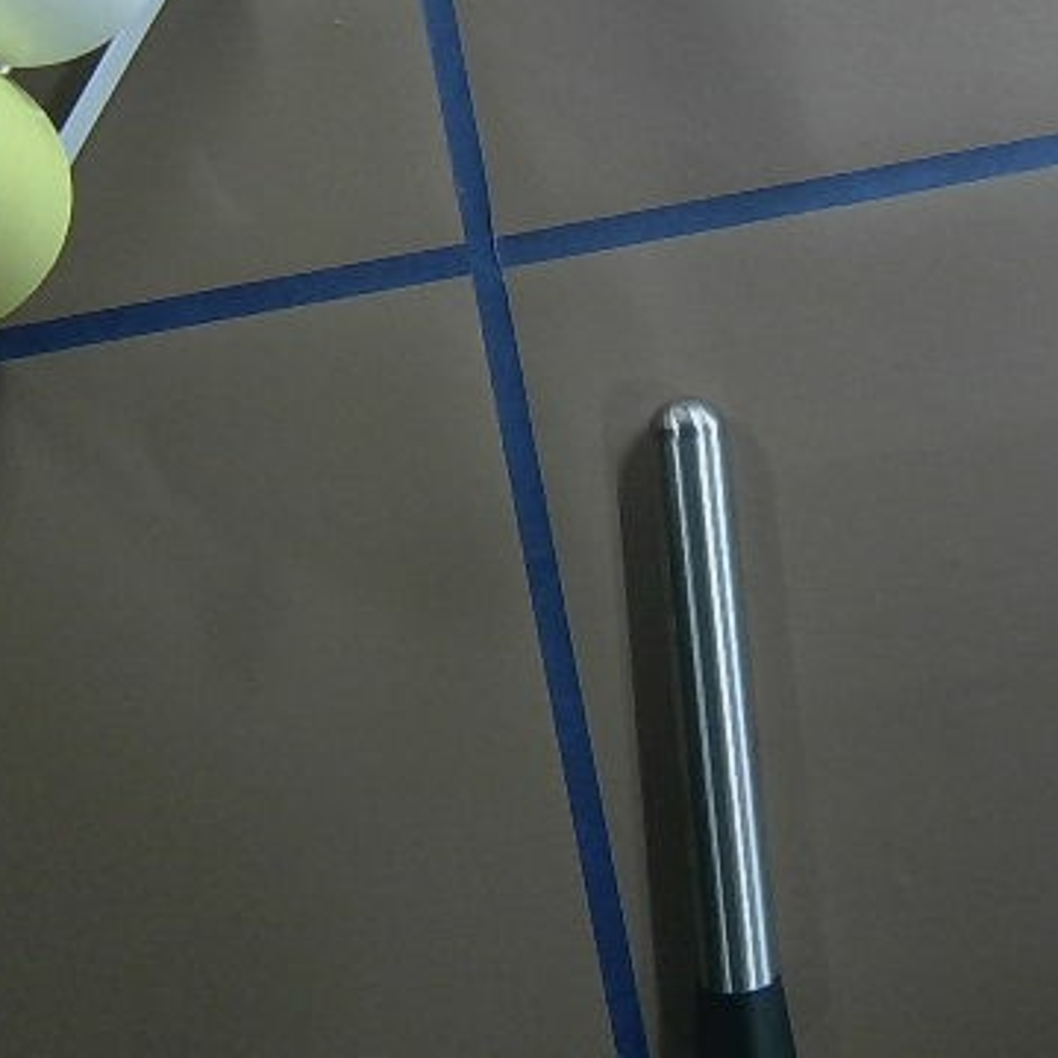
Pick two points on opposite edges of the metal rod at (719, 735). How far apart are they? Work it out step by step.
True span ≈ 17.4 cm
Edge pixels: (691, 400), (742, 991)
Apparent span = √((742 - 691)² + (991 - 400)²) = 593 px
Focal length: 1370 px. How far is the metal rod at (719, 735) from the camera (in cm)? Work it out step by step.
Depth = focal length × true span / apparent span = 1370 × 17.4 / 593 = 40.2 cm
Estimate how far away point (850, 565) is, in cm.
42.1
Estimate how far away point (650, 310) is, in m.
0.420
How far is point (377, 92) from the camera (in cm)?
41.9
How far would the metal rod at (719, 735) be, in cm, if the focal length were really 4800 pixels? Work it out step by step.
Depth = focal length × true span / apparent span = 4800 × 17.4 / 593 = 140.8 cm
